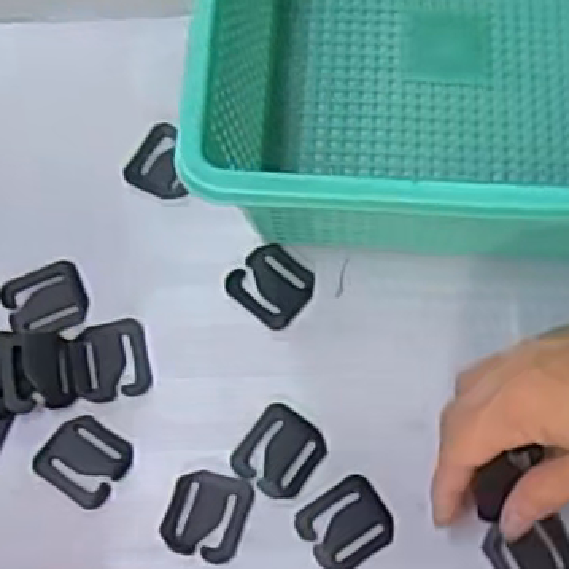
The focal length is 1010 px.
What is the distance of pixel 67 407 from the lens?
1.558 ft

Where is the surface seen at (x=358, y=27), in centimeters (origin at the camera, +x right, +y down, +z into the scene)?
(4.1, -14.0, 55.8)

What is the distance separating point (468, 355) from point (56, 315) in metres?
0.20

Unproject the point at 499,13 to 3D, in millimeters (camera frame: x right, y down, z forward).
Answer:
(119, -149, 556)

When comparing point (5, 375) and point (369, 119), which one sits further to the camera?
point (369, 119)

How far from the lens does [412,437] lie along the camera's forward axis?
0.47m

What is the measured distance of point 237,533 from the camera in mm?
449

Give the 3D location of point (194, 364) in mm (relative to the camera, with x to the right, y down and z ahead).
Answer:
(-43, 39, 486)

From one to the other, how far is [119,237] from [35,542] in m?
0.15

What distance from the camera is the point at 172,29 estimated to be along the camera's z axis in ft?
1.85

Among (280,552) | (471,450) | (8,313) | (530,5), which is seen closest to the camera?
(471,450)

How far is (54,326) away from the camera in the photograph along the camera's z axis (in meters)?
0.49

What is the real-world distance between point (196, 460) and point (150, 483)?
2.3 cm

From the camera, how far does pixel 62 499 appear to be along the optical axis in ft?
1.51

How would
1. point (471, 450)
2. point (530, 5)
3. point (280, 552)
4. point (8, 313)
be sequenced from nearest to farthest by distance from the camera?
point (471, 450), point (280, 552), point (8, 313), point (530, 5)

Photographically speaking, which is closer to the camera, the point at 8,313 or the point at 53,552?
the point at 53,552

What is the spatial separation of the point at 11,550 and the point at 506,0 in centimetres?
38.3

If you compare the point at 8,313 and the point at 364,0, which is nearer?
the point at 8,313

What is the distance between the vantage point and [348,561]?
1.450 feet

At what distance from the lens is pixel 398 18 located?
1.832 feet

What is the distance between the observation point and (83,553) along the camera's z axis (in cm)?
44.8

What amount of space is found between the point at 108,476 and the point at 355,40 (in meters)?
0.27

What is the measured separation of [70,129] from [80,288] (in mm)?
92
